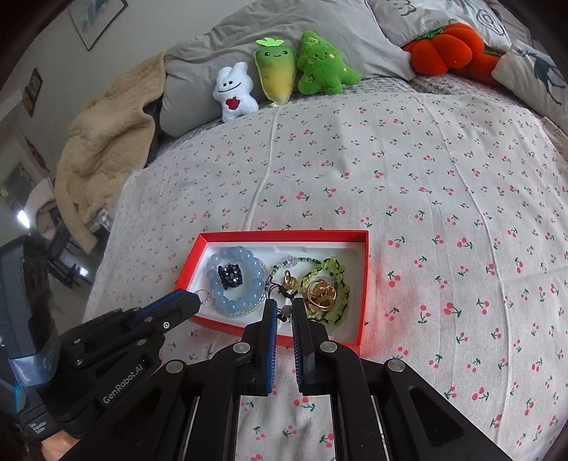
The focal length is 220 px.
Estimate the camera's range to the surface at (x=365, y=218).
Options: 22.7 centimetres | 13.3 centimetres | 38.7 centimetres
22.7 centimetres

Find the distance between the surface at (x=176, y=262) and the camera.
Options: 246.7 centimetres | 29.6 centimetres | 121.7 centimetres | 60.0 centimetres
29.6 centimetres

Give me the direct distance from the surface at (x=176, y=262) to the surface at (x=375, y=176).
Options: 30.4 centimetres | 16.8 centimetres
30.4 centimetres

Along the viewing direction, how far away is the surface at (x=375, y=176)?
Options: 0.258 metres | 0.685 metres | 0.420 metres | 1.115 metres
0.258 metres

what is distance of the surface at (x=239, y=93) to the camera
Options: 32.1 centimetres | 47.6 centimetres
47.6 centimetres

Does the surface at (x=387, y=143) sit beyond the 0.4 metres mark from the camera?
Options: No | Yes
No

